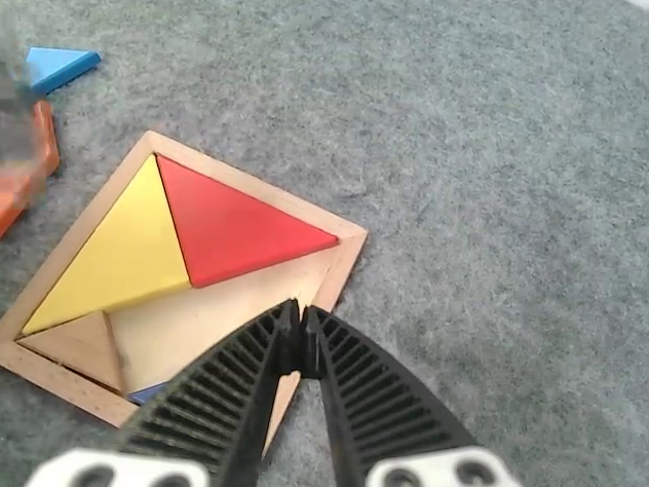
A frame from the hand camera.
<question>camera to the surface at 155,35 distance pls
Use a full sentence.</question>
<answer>Looking through the camera, the surface at 155,35 is about 26.4 centimetres away.</answer>
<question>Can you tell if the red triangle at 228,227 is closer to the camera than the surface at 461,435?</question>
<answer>No.</answer>
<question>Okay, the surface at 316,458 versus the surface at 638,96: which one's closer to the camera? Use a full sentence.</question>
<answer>In this photo, of the surface at 316,458 and the surface at 638,96, the one closer to the camera is the surface at 316,458.</answer>
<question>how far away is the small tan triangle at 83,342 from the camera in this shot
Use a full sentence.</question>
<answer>Seen from the camera, the small tan triangle at 83,342 lies at a depth of 19.2 centimetres.</answer>
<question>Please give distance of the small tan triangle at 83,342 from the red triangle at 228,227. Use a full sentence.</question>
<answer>The red triangle at 228,227 lies at a distance from the small tan triangle at 83,342 of about 7.5 centimetres.</answer>
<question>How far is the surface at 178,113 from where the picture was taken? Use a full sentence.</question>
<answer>In camera coordinates, the surface at 178,113 has a depth of 24.6 centimetres.</answer>
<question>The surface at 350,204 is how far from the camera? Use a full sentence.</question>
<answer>The estimated depth of the surface at 350,204 from the camera is 23.4 centimetres.</answer>
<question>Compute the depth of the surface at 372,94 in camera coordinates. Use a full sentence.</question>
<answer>From the lens, the surface at 372,94 is about 26.1 centimetres away.</answer>
